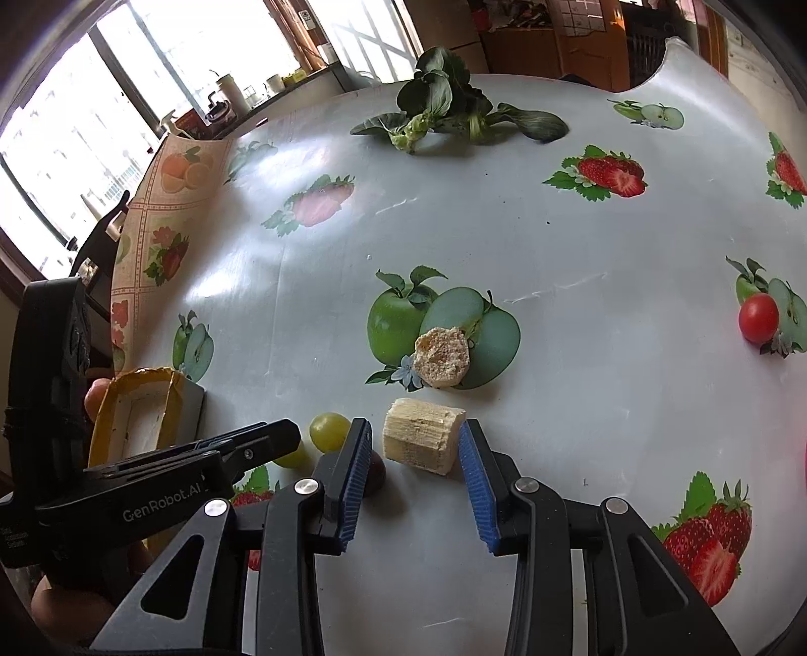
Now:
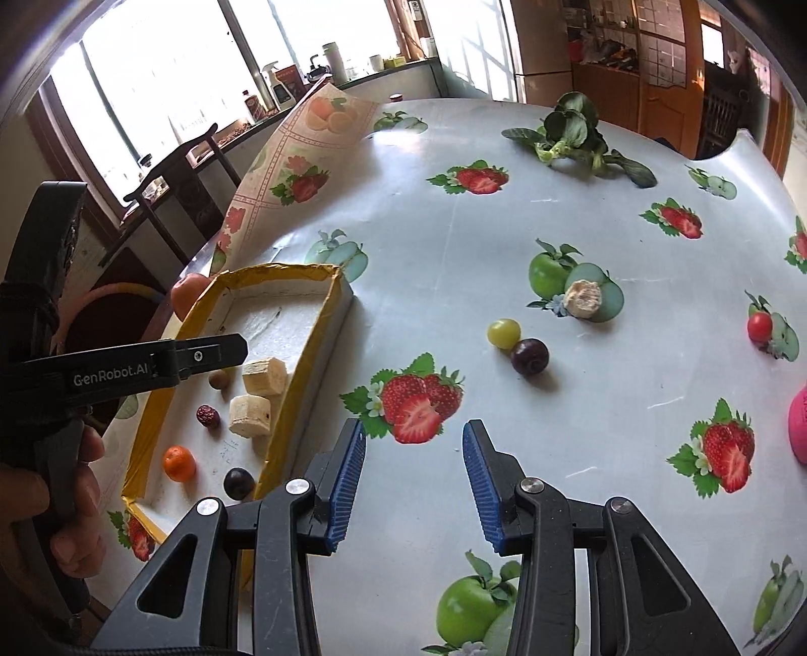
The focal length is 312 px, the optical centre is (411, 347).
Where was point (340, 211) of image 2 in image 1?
[195, 283]
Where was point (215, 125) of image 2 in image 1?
[126, 192]
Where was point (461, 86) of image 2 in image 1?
[367, 84]
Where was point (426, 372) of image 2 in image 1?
[262, 488]
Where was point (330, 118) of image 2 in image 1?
[187, 174]
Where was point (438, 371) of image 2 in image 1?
[272, 487]
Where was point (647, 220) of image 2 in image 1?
[556, 186]
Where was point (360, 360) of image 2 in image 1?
hidden
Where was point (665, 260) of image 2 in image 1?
[590, 243]
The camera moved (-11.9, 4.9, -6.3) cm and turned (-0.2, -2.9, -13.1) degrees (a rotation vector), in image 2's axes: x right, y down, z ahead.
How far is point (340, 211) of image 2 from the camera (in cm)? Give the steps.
In image 1: (195, 283)
Lens distortion: too large to triangulate
Depth ~ 35.9 cm
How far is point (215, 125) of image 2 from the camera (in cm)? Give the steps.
In image 1: (126, 192)
Lens distortion: too large to triangulate
Depth ~ 78.3 cm
